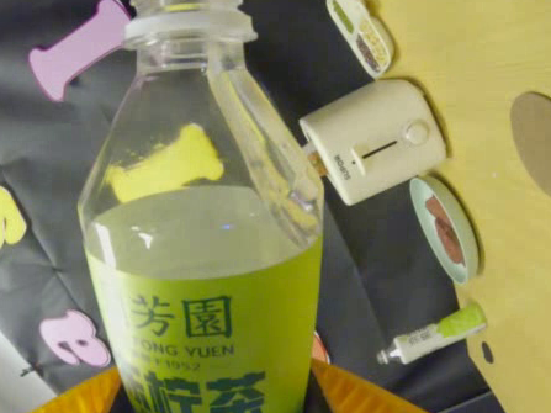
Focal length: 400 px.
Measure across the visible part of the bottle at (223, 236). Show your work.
Real size ≈ 5.3 cm
Endpoints: (84, 236), (319, 236)
Size in the image = 319 - 84 = 235 px
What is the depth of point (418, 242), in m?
0.791
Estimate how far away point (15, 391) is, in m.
1.280
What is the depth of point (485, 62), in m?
0.329
